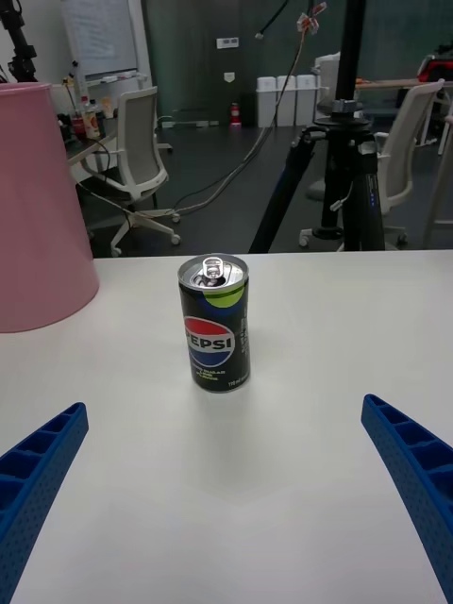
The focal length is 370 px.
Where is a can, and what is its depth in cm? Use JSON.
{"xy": [213, 321], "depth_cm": 26.6}
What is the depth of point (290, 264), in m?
0.485
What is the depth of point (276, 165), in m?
4.108
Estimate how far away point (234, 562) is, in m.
0.204
